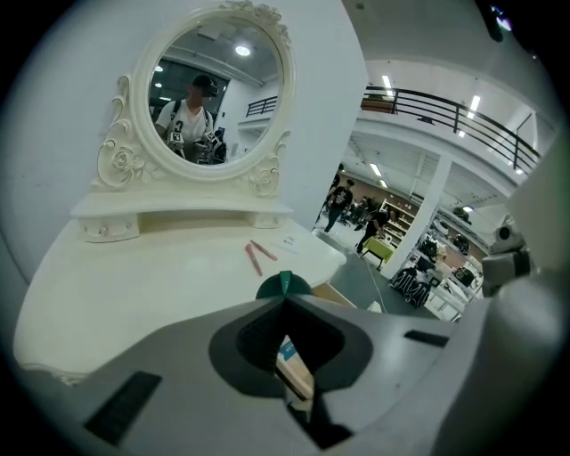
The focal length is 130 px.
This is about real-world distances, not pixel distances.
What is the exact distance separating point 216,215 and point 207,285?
0.317m

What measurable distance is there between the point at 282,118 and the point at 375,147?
3.869 metres

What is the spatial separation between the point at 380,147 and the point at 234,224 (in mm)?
4036

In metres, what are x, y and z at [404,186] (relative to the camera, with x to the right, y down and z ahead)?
(4.095, -1.419, 3.487)

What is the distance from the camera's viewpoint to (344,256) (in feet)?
1.833

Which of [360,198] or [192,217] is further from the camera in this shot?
[360,198]

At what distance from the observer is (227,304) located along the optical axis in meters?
0.225

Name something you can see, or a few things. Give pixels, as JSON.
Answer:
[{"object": "oval mirror", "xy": [209, 93]}]

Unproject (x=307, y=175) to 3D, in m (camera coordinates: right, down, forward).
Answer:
(0.149, -0.315, 0.761)

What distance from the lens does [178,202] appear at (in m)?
0.320

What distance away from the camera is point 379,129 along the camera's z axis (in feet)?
6.362

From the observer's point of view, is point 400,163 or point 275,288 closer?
point 275,288

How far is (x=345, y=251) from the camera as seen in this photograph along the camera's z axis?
2785mm

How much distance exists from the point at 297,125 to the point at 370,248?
10.374 ft

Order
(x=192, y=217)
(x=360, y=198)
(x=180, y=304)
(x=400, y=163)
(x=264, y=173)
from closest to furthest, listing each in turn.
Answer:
(x=180, y=304), (x=192, y=217), (x=264, y=173), (x=400, y=163), (x=360, y=198)

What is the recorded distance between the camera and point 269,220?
549 millimetres

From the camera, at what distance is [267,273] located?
334 mm

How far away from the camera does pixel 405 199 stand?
148.83 inches
